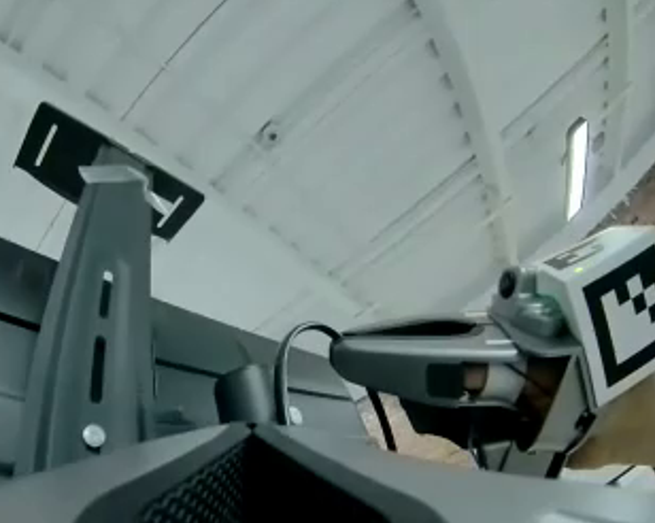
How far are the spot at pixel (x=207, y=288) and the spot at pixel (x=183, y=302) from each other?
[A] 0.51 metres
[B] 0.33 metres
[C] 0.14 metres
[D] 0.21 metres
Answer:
D
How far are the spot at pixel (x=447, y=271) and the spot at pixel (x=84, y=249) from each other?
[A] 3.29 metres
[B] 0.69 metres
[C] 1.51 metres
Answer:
A
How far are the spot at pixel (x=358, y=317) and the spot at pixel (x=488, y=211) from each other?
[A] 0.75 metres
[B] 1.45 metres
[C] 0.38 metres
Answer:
B
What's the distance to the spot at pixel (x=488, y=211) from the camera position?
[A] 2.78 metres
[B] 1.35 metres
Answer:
A
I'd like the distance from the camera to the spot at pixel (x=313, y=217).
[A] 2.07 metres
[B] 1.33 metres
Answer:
A
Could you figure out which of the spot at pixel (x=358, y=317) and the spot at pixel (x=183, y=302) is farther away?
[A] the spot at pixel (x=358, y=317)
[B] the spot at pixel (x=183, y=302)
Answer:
A
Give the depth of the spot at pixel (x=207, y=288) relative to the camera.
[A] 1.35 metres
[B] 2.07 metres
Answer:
B
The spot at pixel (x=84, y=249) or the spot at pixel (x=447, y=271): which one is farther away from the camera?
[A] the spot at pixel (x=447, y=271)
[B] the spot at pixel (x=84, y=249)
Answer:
A
